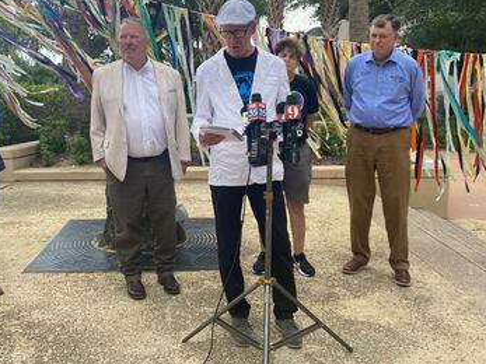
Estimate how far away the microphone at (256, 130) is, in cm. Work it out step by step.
Edges: (254, 93), (258, 167)
Actual size across the view ≈ 35.5 cm
Size in the image = sqrt((258 - 254)^2 + (167 - 93)^2) = 74 px
Focal length ≈ 540 px
Depth = focal length * actual size / size in the image = 540 * 35.5 / 74 = 259.1 cm
